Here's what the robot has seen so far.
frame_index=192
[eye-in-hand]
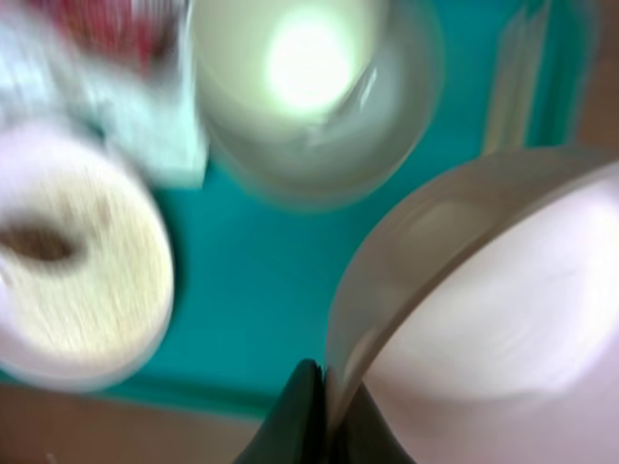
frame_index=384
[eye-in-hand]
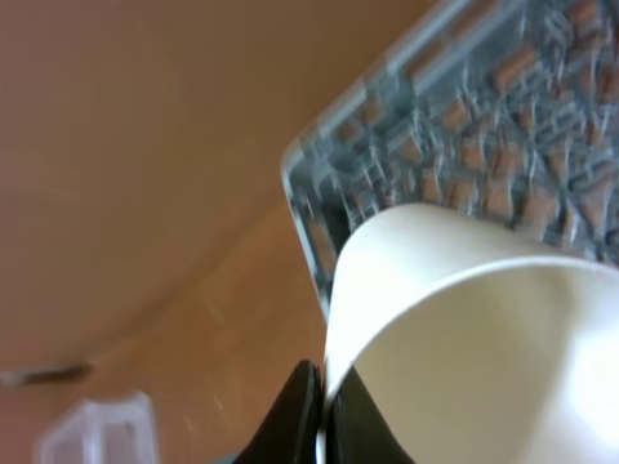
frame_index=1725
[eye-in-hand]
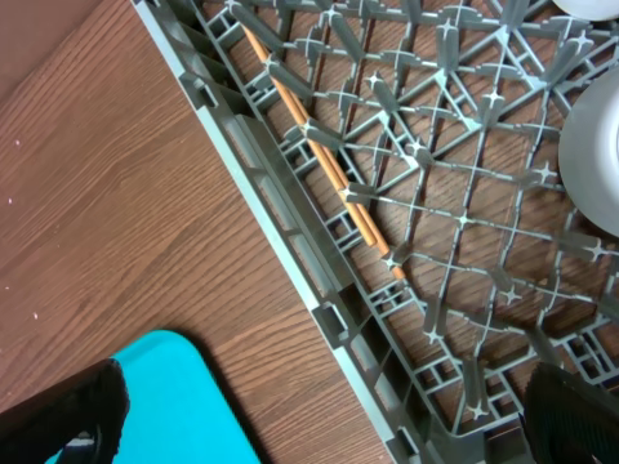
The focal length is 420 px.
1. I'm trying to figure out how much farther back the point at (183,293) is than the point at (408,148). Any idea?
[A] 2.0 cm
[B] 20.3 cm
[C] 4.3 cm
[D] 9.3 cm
[D]
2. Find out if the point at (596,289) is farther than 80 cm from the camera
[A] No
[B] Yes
[A]
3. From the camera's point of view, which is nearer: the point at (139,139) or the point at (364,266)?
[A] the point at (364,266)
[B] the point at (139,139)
[A]
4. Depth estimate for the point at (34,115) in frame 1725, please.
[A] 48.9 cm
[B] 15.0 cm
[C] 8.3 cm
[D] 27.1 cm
[A]
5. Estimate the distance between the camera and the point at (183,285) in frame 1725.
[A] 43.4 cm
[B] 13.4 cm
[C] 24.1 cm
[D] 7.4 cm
[A]
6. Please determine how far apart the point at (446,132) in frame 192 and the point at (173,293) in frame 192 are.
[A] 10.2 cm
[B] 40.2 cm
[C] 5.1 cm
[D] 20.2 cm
[D]
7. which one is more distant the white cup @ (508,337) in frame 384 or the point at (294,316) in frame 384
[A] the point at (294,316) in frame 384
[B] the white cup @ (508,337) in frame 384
[A]
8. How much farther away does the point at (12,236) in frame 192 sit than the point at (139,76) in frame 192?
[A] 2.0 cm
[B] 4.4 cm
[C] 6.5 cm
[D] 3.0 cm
[B]
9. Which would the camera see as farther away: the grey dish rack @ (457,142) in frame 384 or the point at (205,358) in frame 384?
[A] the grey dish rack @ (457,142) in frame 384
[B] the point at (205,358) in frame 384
[B]
